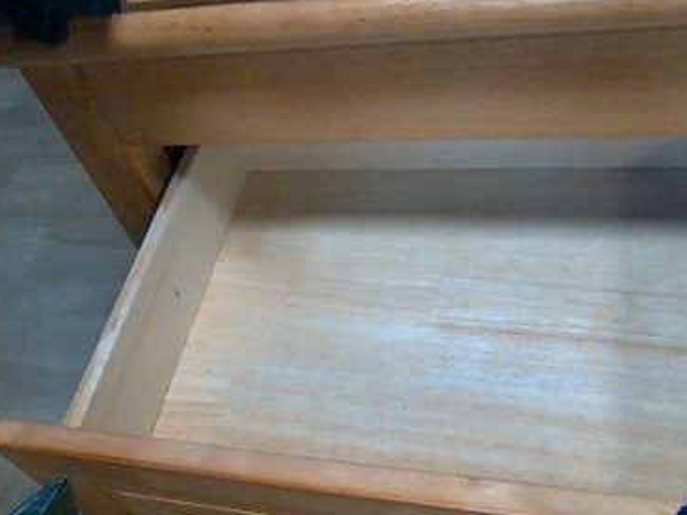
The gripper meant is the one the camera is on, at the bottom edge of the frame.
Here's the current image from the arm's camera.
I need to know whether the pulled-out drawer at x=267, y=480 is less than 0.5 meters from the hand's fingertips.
yes
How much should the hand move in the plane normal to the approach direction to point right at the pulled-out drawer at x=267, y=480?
0.024 meters left, 0.132 meters down
